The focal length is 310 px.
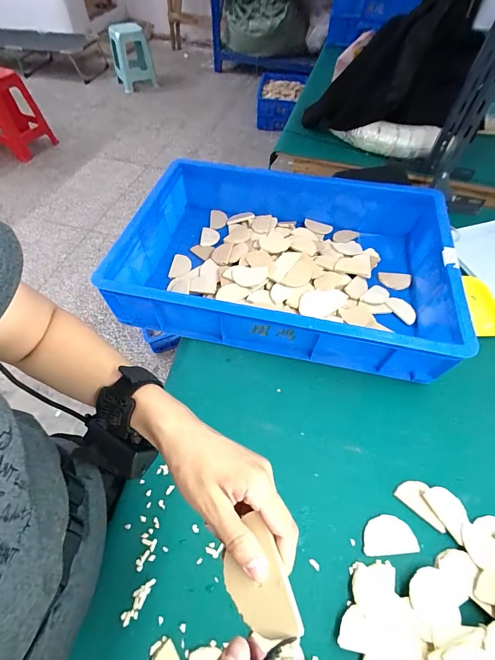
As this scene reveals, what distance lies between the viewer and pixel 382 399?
52.9cm

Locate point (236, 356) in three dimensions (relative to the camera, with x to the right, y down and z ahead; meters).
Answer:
(-0.020, 0.049, 0.570)

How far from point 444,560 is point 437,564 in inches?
0.45

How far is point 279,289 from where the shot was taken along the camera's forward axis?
1.985ft

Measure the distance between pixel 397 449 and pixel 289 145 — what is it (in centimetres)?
110.4

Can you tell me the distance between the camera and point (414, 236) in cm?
70.0

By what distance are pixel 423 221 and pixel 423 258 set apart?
0.314 ft

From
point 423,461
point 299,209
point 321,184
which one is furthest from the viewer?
point 299,209

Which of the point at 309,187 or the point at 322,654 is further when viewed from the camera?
the point at 309,187

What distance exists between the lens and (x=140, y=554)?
397 millimetres

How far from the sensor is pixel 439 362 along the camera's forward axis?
0.51 metres

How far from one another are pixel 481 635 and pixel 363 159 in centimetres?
115.1

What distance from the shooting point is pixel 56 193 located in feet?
6.89

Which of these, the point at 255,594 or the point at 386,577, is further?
the point at 386,577

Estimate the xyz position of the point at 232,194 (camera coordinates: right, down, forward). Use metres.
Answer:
(-0.038, -0.344, 0.789)

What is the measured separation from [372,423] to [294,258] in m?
0.34

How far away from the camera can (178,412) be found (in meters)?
0.26

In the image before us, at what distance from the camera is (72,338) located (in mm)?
291

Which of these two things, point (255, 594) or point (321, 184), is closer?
point (255, 594)

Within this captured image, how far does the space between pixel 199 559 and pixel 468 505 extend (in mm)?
380

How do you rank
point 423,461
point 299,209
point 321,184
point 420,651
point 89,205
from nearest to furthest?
1. point 420,651
2. point 423,461
3. point 321,184
4. point 299,209
5. point 89,205

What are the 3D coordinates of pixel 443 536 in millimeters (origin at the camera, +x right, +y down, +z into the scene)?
(262, 277, 417)

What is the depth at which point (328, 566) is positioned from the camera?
40.1cm
